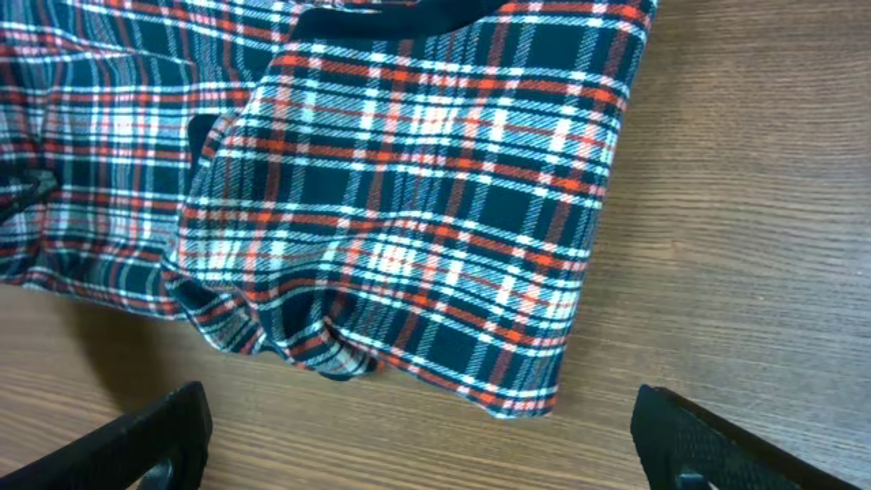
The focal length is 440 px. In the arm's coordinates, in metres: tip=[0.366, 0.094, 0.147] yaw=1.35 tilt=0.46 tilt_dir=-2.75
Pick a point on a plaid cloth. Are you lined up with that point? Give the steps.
Plaid cloth: at (388, 149)
Spot straight below the gripper: (501, 304)
Gap right in the picture ≈ -0.059 m
Gap up in the picture ≈ 0.076 m
Picture right, in the arm's axes = (cos(yaw), sin(yaw)) = (cos(1.35), sin(1.35)) = (0.219, 0.976)
Picture up, in the arm's axes = (-sin(yaw), cos(yaw)) = (-0.976, 0.219)
Move = gap right · picture right + gap up · picture up = -0.059 · (0.219, 0.976) + 0.076 · (-0.976, 0.219) = (-0.087, -0.041) m
Target = tip + move = (0.366, 0.094) + (-0.087, -0.041) = (0.279, 0.053) m
Length of the move = √((-0.087)² + (-0.041)²) = 0.096 m
Lined up (within 0.02 m)? 0.096 ≥ 0.02, so no
